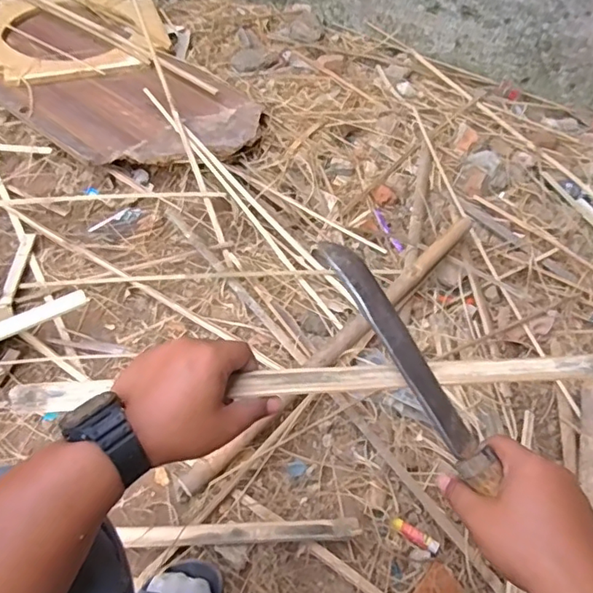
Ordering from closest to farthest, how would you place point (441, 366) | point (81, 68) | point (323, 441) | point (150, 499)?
point (441, 366) → point (150, 499) → point (323, 441) → point (81, 68)

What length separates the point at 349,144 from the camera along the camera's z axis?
4.237 feet

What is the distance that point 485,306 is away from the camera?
41.43 inches

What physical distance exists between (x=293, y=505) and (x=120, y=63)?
3.778 ft

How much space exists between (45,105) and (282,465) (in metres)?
0.985

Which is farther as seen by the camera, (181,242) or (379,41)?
(379,41)

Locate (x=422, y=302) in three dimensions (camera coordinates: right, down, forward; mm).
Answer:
(251, 12, 1045)

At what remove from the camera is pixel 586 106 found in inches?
56.70

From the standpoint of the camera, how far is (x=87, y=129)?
3.831 feet

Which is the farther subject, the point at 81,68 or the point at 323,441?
the point at 81,68

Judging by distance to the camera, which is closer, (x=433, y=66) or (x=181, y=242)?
(x=181, y=242)

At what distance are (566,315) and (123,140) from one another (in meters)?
1.015

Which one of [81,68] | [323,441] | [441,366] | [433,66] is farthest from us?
[433,66]

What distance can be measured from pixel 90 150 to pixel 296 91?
0.551m

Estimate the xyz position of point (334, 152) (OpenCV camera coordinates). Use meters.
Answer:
(0.092, -0.347, 1.264)

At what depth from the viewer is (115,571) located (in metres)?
0.404

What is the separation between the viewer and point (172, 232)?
1153 millimetres

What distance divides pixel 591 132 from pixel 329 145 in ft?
2.407

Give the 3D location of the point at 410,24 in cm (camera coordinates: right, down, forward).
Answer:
(33.0, -78.7, 151.6)

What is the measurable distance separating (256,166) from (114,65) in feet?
1.608

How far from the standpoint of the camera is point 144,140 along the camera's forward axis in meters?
1.169

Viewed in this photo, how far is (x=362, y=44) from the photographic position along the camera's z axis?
1.550 meters

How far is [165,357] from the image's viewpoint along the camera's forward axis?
15.64 inches
